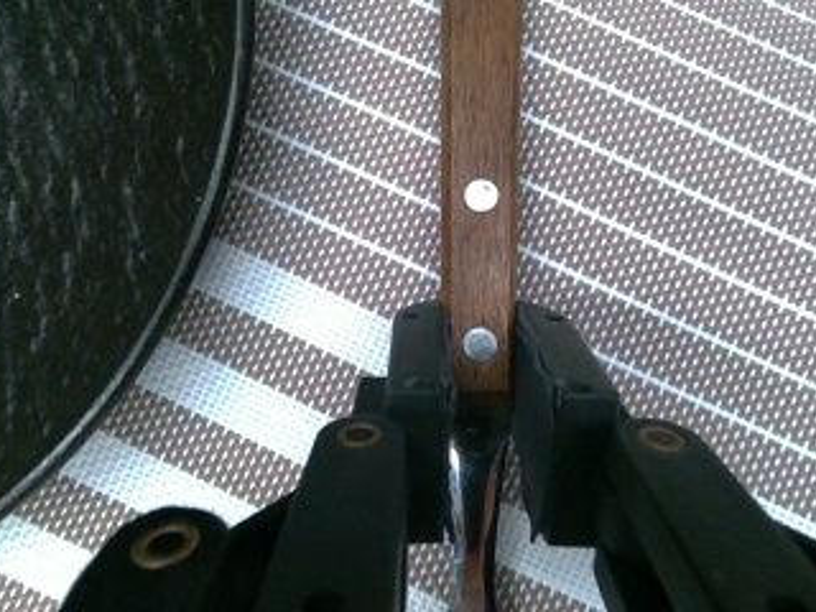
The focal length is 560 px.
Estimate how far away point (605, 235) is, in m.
0.115
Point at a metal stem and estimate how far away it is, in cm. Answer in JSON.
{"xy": [470, 508], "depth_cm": 8.8}
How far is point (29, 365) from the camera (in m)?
0.099
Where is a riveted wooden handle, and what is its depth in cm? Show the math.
Location: (483, 141)
Edges: (443, 197), (517, 197)
Span in the image = 517 - 443 = 74 px
Real span ~ 1.2 cm
Distance = focal length * real span / span in the image = 560 * 1.2 / 74 = 9.1 cm
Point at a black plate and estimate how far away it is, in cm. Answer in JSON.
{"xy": [24, 256], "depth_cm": 10.3}
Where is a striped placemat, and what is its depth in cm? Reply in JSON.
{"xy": [710, 230], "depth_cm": 11.5}
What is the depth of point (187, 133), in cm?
10.0
